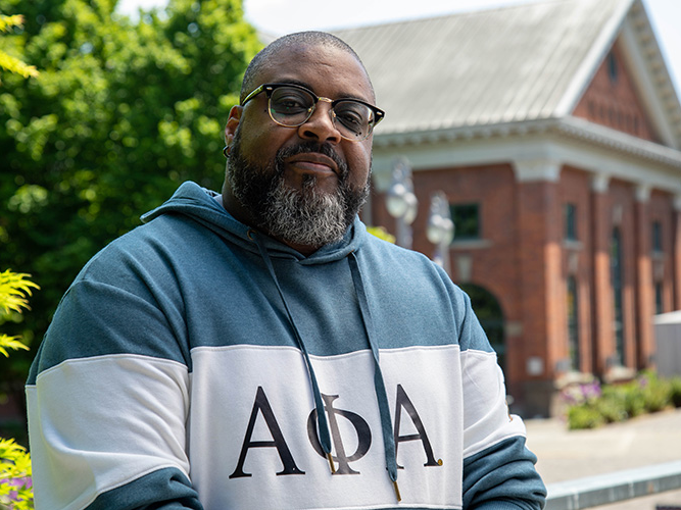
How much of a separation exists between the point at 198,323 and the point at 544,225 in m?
25.6

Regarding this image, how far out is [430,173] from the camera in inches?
1138

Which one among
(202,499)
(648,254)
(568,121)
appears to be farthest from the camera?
(648,254)

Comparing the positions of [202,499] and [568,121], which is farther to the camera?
[568,121]

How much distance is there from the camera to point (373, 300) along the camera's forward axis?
244 cm

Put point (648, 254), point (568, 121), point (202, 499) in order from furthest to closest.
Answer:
1. point (648, 254)
2. point (568, 121)
3. point (202, 499)

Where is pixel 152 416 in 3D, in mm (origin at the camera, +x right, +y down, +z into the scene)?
(-385, 331, 2030)

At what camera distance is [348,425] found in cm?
224

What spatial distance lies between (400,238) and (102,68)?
11125 mm

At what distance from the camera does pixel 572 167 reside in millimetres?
28924

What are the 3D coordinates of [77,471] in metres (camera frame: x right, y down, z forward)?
(-0.53, 0.43, 1.99)

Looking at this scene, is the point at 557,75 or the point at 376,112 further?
the point at 557,75

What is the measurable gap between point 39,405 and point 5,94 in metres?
21.0

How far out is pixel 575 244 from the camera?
1136 inches

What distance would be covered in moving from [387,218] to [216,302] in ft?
88.5

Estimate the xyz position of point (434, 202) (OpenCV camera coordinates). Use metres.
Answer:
(1.74, -0.98, 18.36)

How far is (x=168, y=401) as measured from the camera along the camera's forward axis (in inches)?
81.5

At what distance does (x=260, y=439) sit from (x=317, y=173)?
0.65 metres

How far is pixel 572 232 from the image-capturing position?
96.2 feet

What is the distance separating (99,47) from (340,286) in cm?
2307

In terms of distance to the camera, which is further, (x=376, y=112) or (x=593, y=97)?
(x=593, y=97)

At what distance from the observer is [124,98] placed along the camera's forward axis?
21923 millimetres

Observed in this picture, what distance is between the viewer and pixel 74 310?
2076 mm
